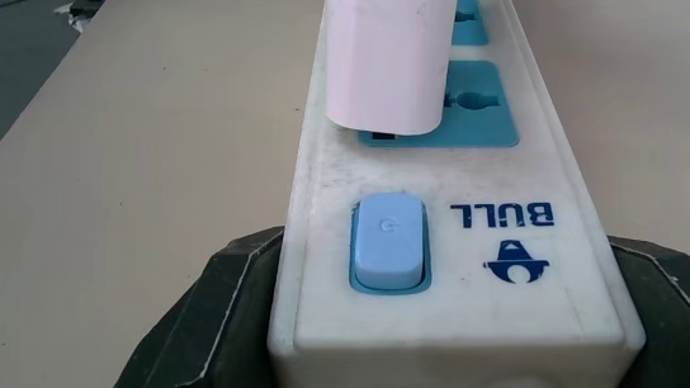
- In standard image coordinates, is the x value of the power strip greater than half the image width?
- Yes.
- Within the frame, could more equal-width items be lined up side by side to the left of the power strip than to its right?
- Yes.
